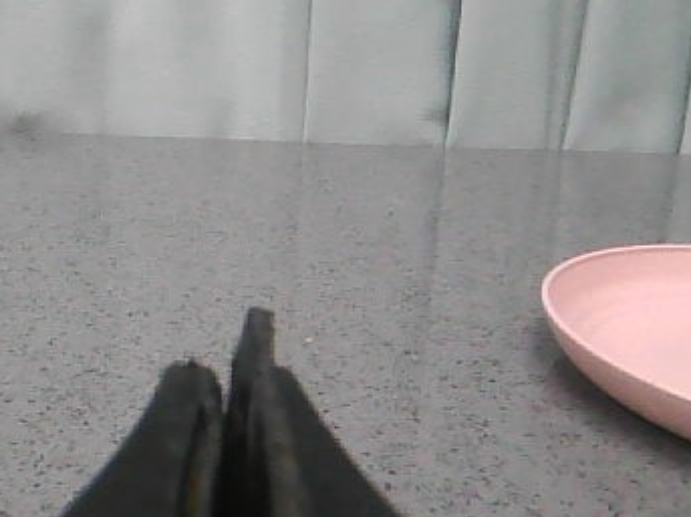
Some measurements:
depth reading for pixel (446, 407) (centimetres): 38
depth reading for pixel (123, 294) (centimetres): 47
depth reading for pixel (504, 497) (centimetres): 33
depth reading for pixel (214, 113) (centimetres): 79
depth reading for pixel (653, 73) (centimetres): 82
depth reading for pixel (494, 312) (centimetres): 48
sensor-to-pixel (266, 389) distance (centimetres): 11
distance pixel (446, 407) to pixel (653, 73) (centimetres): 53
